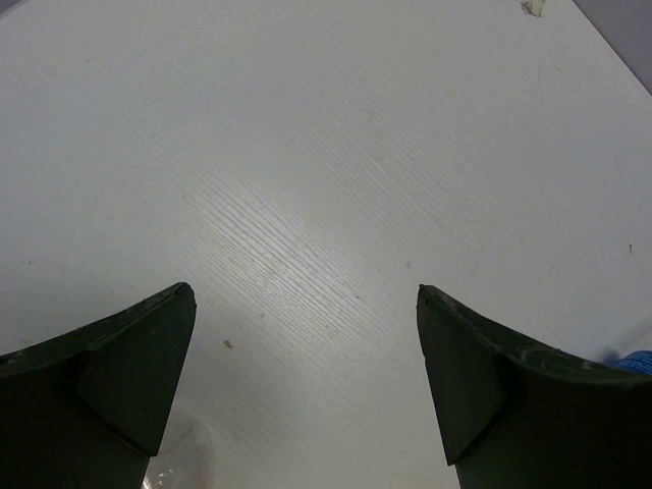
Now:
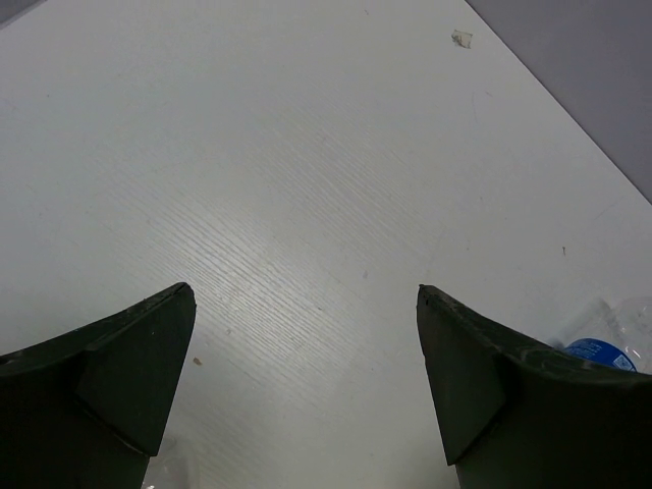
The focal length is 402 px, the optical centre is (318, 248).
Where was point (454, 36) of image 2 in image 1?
[524, 2]
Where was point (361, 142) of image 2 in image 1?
[412, 120]
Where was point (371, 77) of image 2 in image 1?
[427, 49]
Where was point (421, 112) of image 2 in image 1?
[480, 89]
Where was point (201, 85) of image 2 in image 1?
[244, 52]
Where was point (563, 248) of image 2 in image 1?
[629, 246]
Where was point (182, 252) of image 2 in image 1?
[218, 230]
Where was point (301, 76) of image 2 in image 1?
[351, 46]
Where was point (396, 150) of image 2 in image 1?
[450, 130]
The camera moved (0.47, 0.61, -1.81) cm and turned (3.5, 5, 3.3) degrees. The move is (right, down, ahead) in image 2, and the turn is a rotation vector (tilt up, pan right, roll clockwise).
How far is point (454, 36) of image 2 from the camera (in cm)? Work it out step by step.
Same point in image 1: (524, 2)
Lens distortion: small
Without the rotation = (524, 2) rotated by (-3.5, -5, -3.3) degrees = (463, 33)
Shift in x = 463 - 454 = 9 px, too small to triangulate
Estimated depth ~ 44.6 cm
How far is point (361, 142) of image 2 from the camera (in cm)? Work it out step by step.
Same point in image 1: (412, 120)
Lens distortion: small
Without the rotation = (412, 120) rotated by (-3.5, -5, -3.3) degrees = (368, 144)
Shift in x = 368 - 361 = 7 px, too small to triangulate
Estimated depth ~ 37.1 cm
